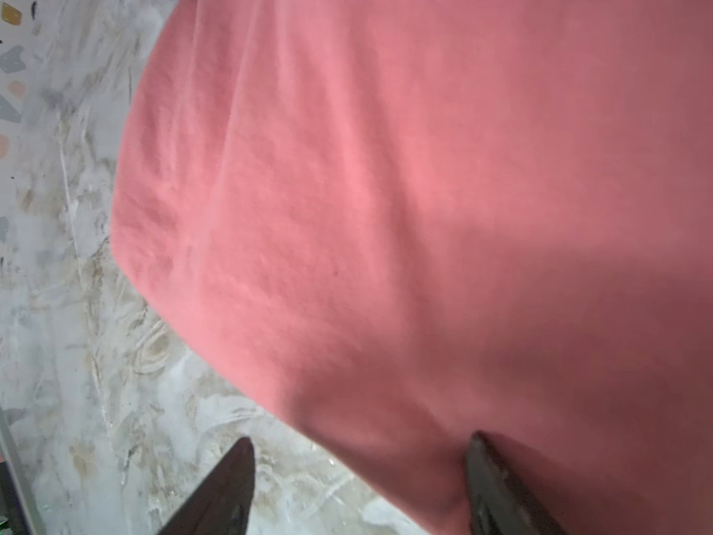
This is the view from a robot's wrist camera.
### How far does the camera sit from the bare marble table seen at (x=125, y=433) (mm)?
229

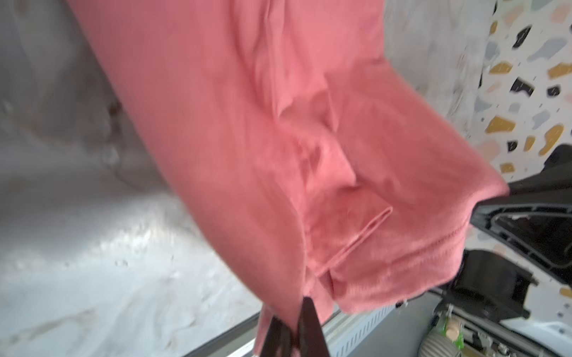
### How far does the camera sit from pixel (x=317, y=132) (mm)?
165

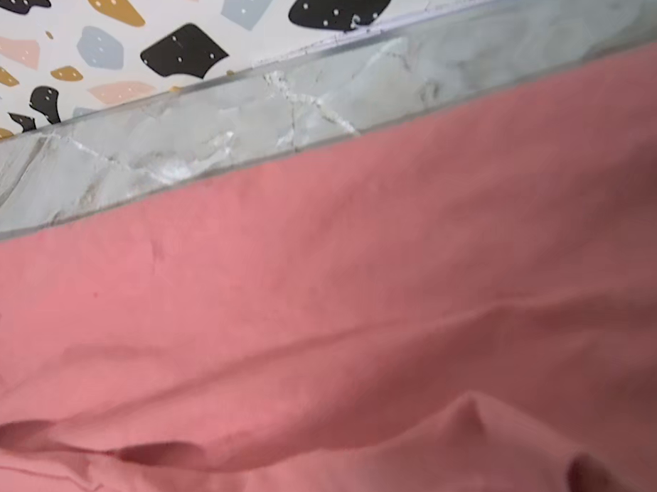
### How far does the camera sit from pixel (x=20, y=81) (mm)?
325

